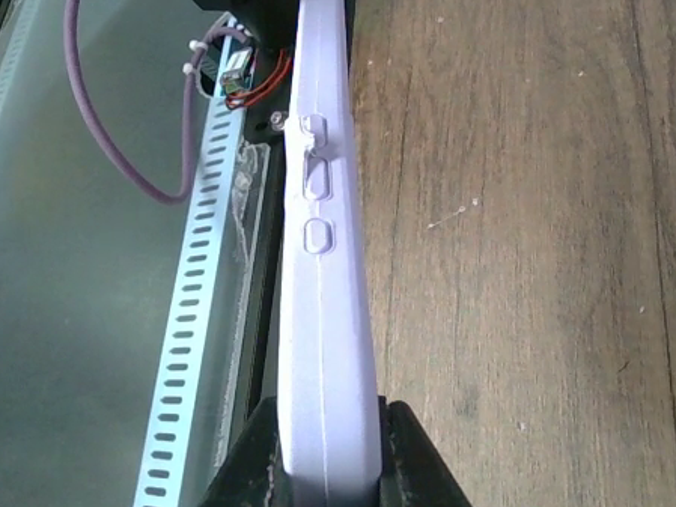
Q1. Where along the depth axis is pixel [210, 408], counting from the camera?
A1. That's 14.7 in.

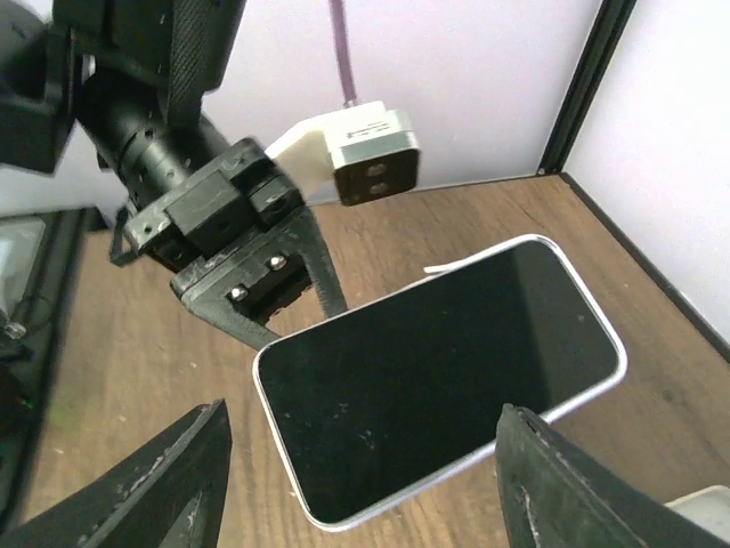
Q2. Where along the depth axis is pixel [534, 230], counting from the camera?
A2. That's 24.7 in.

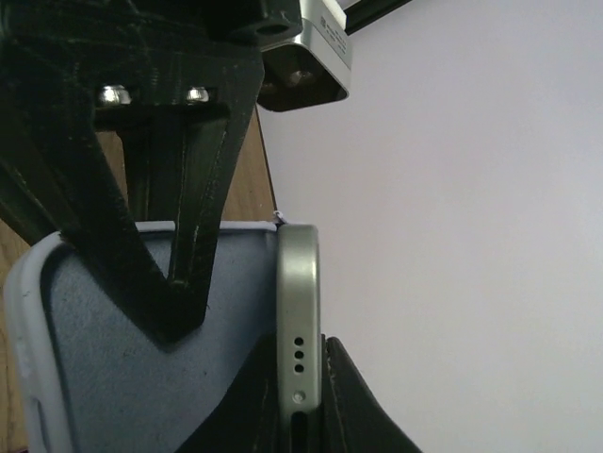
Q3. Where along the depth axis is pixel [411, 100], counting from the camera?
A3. That's 22.5 in.

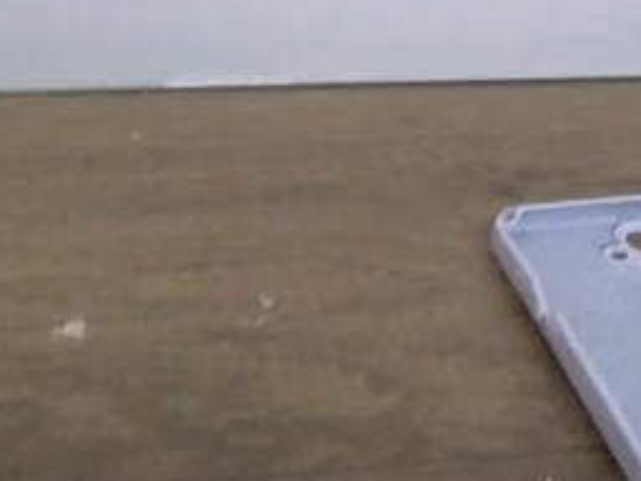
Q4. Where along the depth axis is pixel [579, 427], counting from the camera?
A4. That's 11.2 in.

